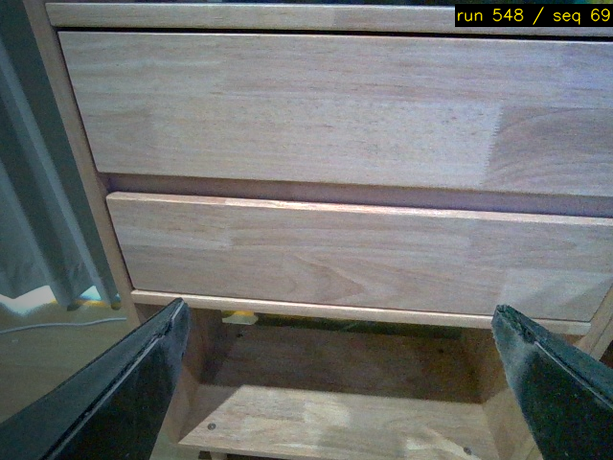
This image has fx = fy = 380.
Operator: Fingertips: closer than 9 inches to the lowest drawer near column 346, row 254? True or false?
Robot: False.
